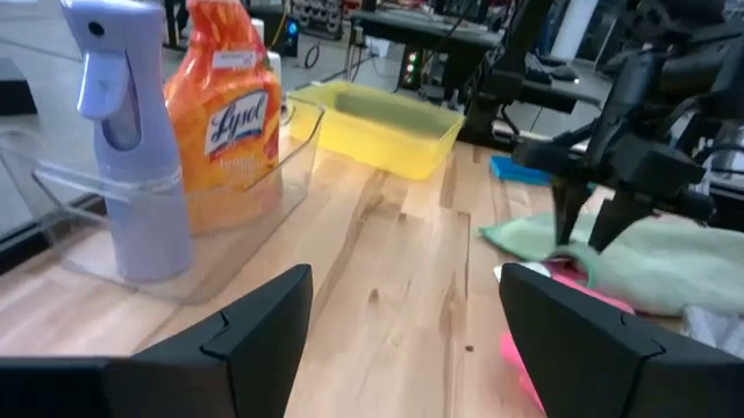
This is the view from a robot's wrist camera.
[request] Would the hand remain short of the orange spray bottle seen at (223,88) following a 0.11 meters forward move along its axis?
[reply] yep
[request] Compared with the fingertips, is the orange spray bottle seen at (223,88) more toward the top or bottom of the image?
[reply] top
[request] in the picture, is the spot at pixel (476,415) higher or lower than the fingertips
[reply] lower
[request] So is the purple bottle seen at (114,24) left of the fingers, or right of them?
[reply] left
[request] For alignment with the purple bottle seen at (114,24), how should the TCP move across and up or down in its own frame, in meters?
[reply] left 0.156 meters, up 0.083 meters
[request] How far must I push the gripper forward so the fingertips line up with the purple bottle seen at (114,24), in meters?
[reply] about 0.133 meters
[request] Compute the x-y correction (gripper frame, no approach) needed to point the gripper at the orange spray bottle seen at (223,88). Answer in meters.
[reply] left 0.137 meters, up 0.046 meters
